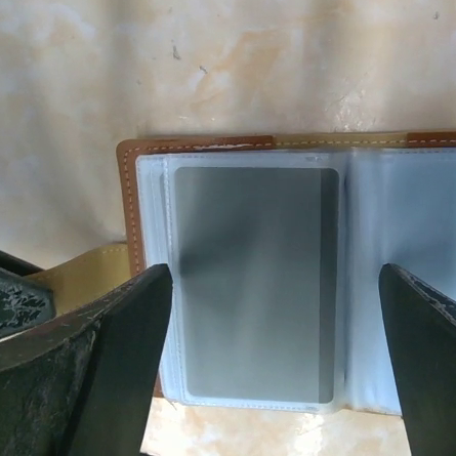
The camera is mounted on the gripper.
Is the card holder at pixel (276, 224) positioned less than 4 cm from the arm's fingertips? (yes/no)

yes

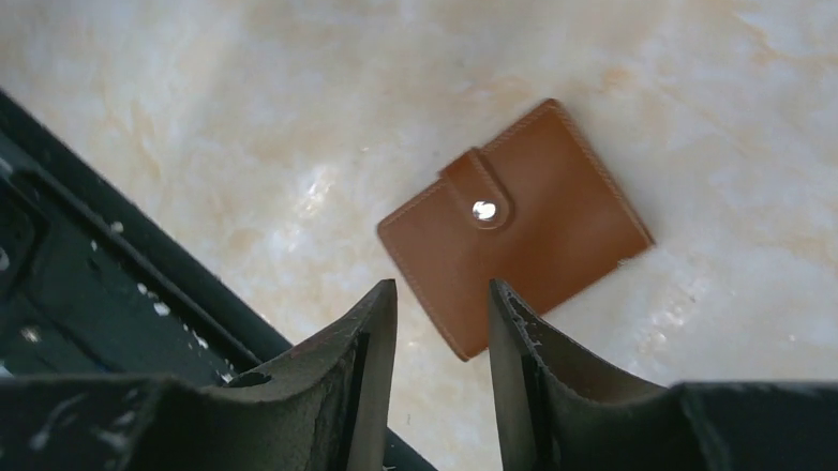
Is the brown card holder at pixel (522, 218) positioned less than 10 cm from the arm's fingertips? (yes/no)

yes

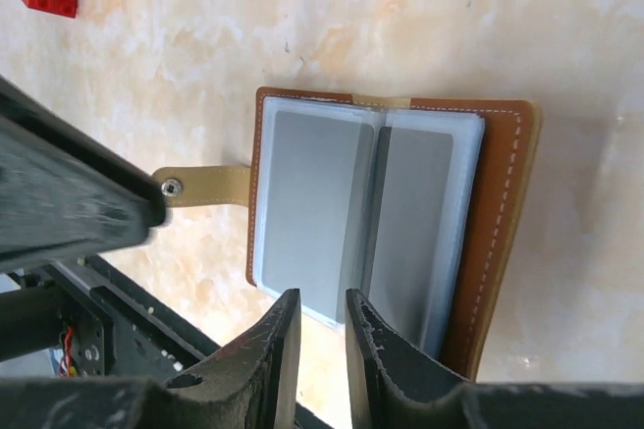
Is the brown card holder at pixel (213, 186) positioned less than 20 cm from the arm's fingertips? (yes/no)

yes

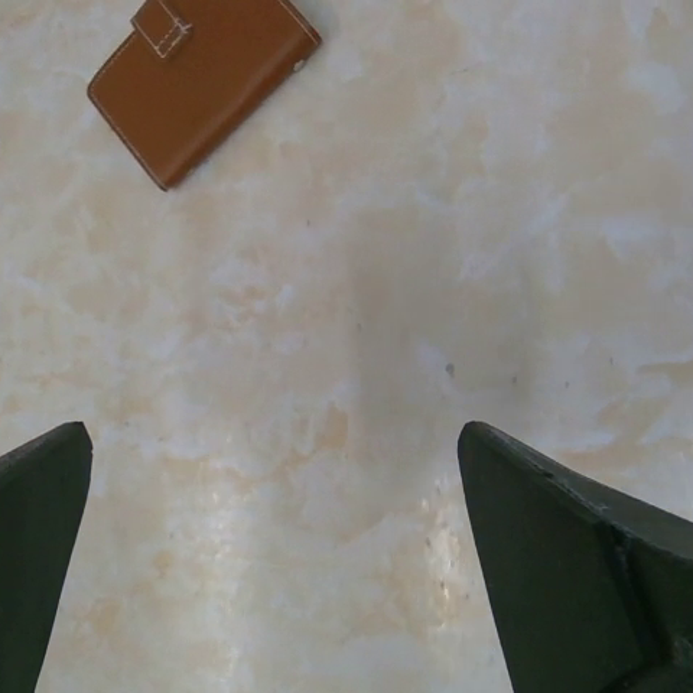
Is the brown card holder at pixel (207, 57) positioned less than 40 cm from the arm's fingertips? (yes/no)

yes

